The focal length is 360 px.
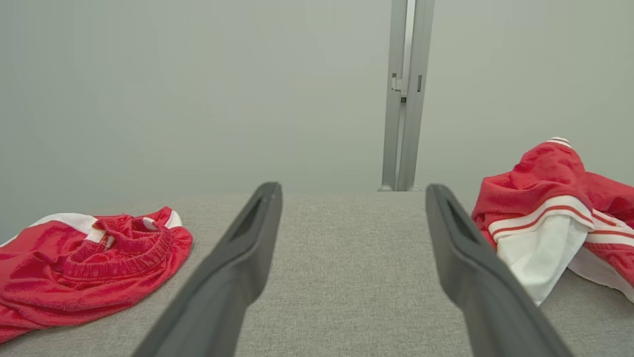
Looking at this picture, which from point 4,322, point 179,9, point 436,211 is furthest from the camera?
point 179,9

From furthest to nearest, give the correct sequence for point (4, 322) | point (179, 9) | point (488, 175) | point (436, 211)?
point (488, 175) > point (179, 9) > point (4, 322) > point (436, 211)

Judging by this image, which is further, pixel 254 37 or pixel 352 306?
pixel 254 37

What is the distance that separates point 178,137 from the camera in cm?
81.8

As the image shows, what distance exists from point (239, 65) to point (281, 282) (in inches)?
21.60

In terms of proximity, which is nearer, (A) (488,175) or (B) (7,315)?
(B) (7,315)

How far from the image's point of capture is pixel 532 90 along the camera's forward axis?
76.4 centimetres

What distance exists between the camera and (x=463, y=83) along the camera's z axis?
0.76m

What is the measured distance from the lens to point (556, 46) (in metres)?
0.73

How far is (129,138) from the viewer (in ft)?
2.69

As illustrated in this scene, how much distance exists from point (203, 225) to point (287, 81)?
16.62 inches

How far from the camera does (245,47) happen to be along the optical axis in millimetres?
743

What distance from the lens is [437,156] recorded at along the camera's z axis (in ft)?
2.71

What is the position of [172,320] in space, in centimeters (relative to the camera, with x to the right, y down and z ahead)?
(-2.6, 2.6, 6.6)

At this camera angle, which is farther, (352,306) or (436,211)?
(352,306)

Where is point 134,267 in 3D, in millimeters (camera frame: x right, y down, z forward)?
(-166, 81, 339)

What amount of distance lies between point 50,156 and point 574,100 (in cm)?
119.4

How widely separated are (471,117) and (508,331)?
2.647 feet

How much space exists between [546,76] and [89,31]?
3.153 feet

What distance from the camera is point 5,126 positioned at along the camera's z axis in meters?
0.81

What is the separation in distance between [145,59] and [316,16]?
35.9cm

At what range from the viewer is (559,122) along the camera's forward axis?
79.3cm

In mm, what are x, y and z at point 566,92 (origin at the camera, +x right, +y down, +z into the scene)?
(564, -194, 765)
